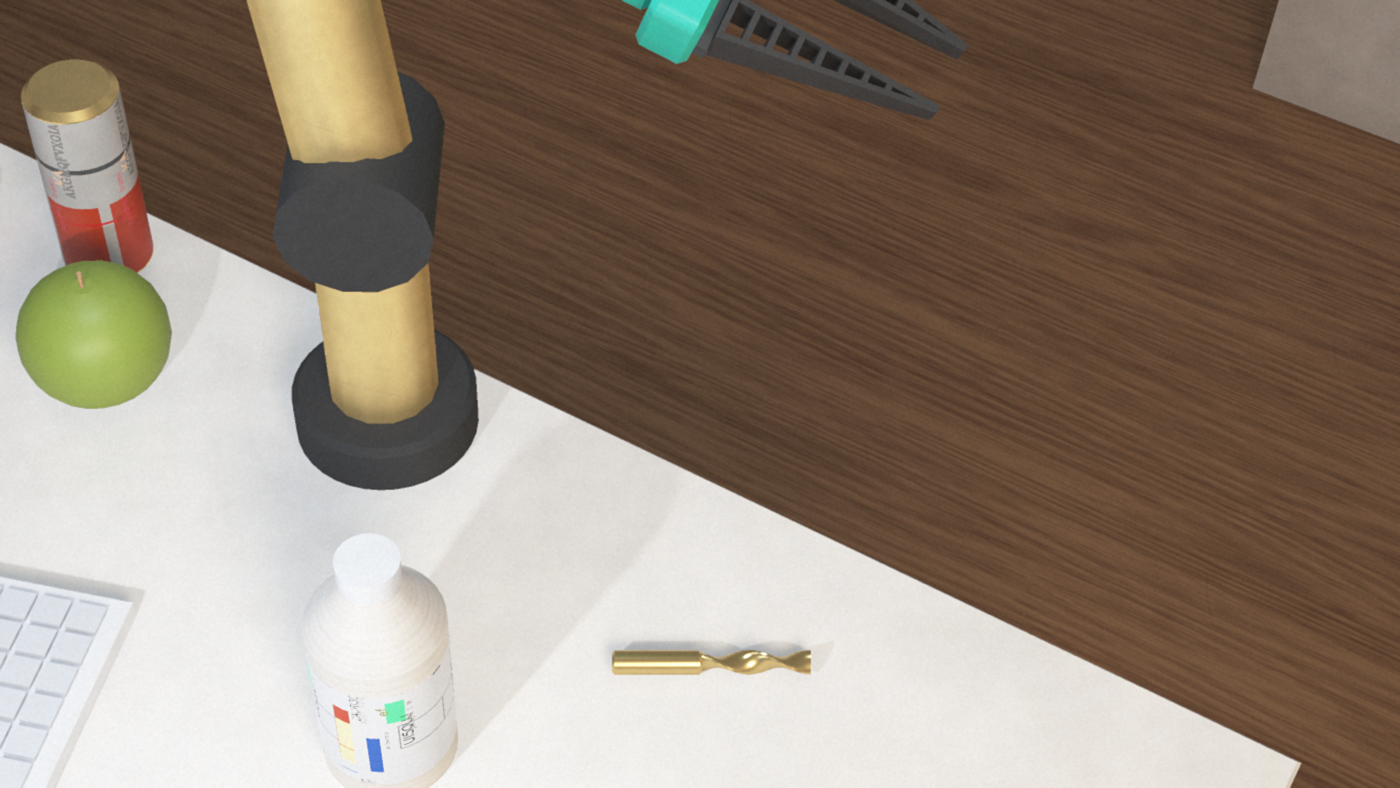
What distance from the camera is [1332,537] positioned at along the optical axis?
2237mm

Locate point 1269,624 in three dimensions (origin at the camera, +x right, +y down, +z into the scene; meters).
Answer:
(0.572, 0.232, 2.160)

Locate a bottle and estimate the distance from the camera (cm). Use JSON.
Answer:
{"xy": [381, 669], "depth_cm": 97.4}

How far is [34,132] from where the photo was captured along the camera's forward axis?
1.191 metres

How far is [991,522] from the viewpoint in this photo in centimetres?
223.4

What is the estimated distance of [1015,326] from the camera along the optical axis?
7.942ft

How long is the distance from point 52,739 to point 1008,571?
4.275 feet

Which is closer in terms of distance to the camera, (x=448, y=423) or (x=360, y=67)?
(x=360, y=67)

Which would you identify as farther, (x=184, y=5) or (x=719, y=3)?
(x=184, y=5)

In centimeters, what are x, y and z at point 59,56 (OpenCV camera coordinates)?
(-79.5, -41.9, 266.7)

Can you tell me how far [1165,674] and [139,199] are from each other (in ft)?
4.037

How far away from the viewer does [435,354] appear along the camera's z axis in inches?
46.01

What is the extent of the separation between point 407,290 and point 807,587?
264 mm

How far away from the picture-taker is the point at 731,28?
2750 mm

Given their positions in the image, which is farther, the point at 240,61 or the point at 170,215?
the point at 240,61

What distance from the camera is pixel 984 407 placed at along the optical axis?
233.9 centimetres

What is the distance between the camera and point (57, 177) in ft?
3.967

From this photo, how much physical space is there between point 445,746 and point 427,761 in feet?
0.042
